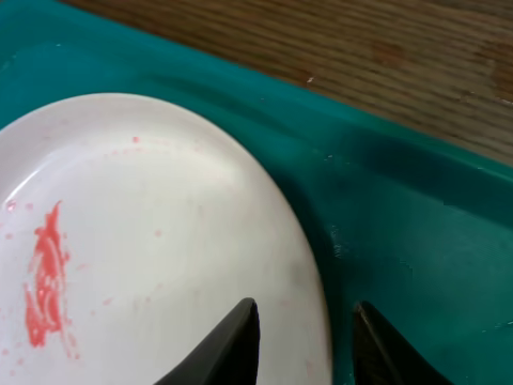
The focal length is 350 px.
fingertips to the plate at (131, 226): 0.092 m
